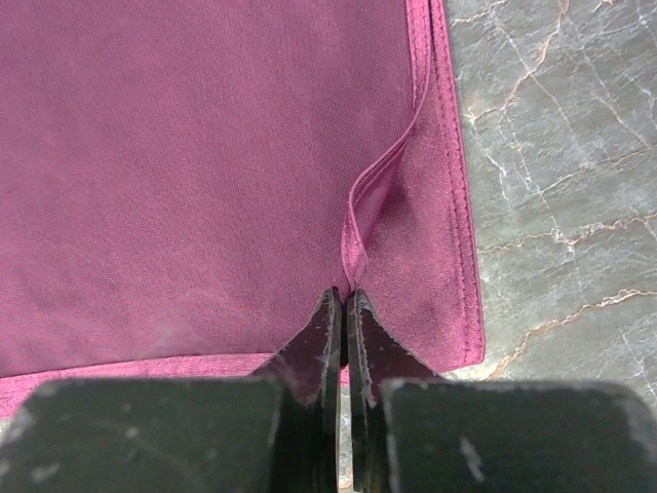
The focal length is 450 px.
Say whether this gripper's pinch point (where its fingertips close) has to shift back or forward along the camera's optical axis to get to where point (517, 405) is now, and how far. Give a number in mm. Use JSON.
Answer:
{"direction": "back", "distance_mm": 117}

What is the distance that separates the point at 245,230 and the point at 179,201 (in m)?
0.03

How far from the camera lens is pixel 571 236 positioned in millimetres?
157

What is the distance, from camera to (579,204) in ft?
0.51

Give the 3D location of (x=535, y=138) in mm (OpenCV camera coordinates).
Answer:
(74, -39, 155)

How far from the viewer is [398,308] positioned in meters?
0.17

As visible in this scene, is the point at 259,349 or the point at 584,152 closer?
the point at 584,152

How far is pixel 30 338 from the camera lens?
19.8 centimetres

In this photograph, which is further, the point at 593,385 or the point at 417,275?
the point at 417,275

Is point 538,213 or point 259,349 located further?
point 259,349

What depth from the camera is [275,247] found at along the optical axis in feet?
0.58

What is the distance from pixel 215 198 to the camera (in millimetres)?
176

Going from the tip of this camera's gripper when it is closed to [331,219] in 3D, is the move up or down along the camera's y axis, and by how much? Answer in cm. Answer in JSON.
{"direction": "up", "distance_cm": 2.8}

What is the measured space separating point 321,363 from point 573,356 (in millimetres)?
123

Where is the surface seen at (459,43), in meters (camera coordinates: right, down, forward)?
(0.046, -0.072, 0.154)

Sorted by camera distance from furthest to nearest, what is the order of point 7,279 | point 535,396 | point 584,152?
point 7,279, point 584,152, point 535,396

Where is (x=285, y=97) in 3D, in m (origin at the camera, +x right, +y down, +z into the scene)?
(-0.016, -0.056, 0.167)

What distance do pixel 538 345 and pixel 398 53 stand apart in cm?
12.0

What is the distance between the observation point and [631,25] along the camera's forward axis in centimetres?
14.5

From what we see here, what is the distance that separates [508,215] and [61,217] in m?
0.18

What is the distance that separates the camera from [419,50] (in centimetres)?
15.6

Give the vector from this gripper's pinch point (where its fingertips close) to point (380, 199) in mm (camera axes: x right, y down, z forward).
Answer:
(13, -35, 16)

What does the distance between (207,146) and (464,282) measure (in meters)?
0.11

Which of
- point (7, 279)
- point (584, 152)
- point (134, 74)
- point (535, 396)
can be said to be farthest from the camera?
point (7, 279)

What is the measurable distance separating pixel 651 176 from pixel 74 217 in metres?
0.22

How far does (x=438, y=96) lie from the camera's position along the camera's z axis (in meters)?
0.16

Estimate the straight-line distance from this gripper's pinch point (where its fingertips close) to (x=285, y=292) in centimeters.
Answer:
3.7
